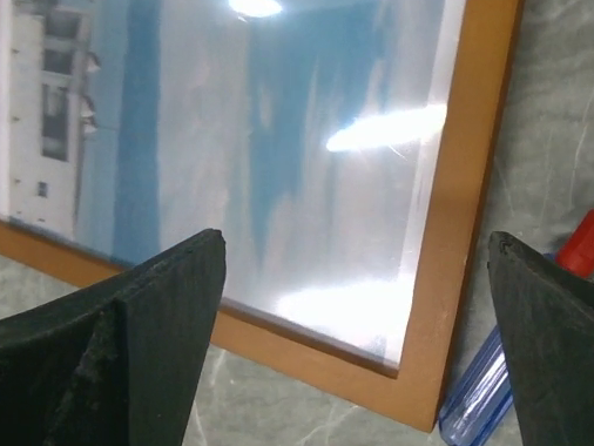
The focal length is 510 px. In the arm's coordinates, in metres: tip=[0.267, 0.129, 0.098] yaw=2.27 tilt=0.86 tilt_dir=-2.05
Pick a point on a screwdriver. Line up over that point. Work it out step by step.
Screwdriver: at (480, 397)
Going straight down, the gripper lands at: (430, 207)
Error right in the picture ~ 0.021 m
Error up in the picture ~ -0.082 m
Picture right, in the arm's axes = (cos(yaw), sin(yaw)) = (cos(2.27), sin(2.27)) = (-0.644, 0.765)
Picture up, in the arm's axes = (-sin(yaw), cos(yaw)) = (-0.765, -0.644)
Move = error right * picture right + error up * picture up = 0.021 * (-0.644, 0.765) + (-0.082) * (-0.765, -0.644) = (0.049, 0.069) m
Target = tip + move = (0.267, 0.129) + (0.049, 0.069) = (0.316, 0.198) m
Distance to move = sqrt(0.049**2 + 0.069**2) = 0.085 m
Lined up to begin with (within 0.02 m)? 0.085 >= 0.02, so no
